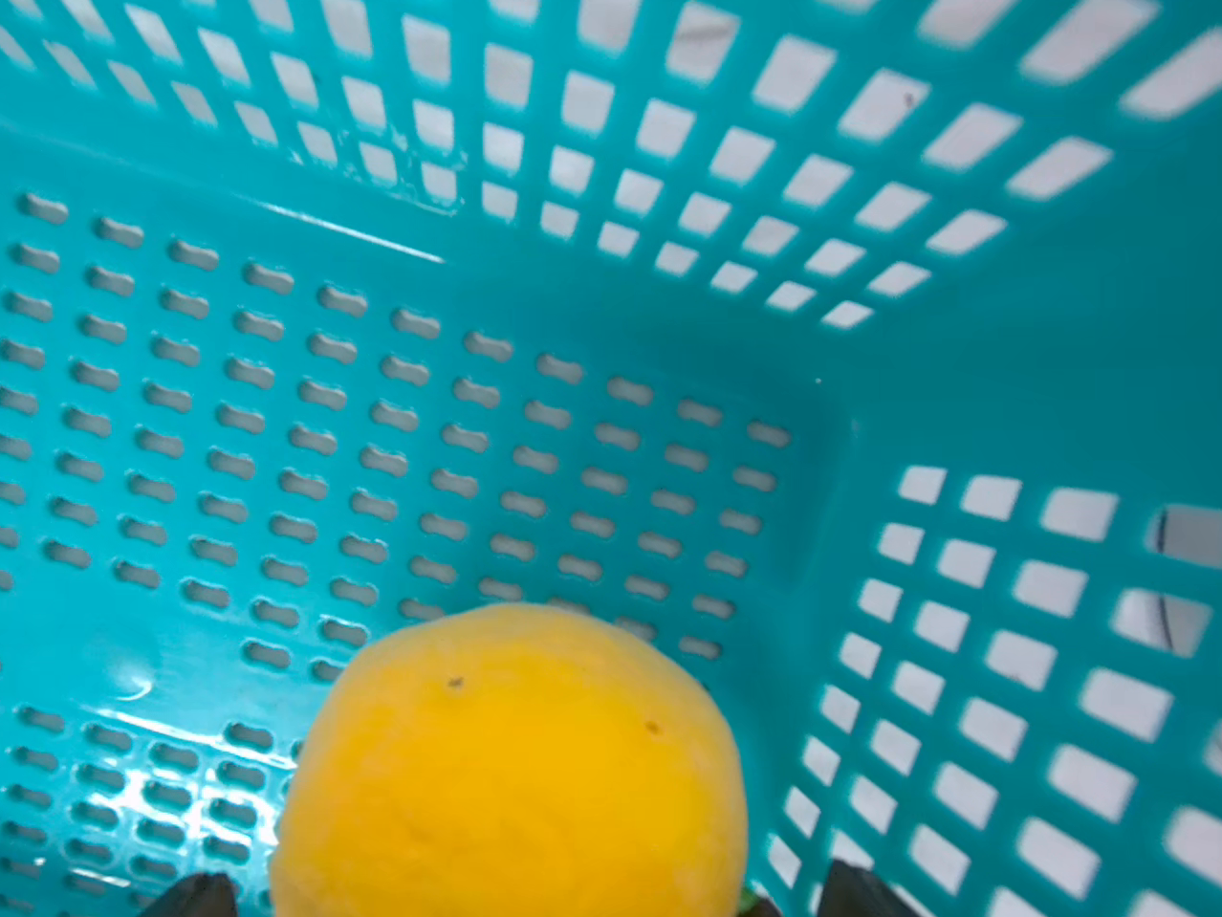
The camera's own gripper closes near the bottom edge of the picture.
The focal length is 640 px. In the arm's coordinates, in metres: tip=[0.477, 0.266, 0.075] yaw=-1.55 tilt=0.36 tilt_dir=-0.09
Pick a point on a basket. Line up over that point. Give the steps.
Basket: at (865, 327)
Spot straight below the gripper: (525, 912)
Offset right in the picture ≈ 0.061 m
Offset up in the picture ≈ 0.085 m
Picture right, in the arm's axes = (cos(yaw), sin(yaw)) = (cos(-1.55), sin(-1.55)) = (0.021, -1.000)
Picture up, in the arm's axes = (-sin(yaw), cos(yaw)) = (1.000, 0.021)
Move = offset right × picture right + offset up × picture up = 0.061 × (0.021, -1.000) + 0.085 × (1.000, 0.021) = (0.086, -0.059) m
Goal = tip + move = (0.477, 0.266) + (0.086, -0.059) = (0.563, 0.207) m
Distance to move = √(0.086² + (-0.059)²) = 0.104 m
Lined up to begin with (within 0.02 m)? 0.104 ≥ 0.02, so no
